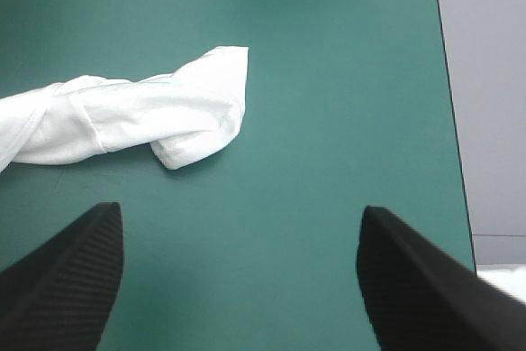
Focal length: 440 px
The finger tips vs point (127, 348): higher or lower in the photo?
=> higher
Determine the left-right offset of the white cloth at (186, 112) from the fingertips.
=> 5cm left
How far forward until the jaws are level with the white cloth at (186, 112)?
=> roughly 26cm
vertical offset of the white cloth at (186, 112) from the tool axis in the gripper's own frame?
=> 6cm down
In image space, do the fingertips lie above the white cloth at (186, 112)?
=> no
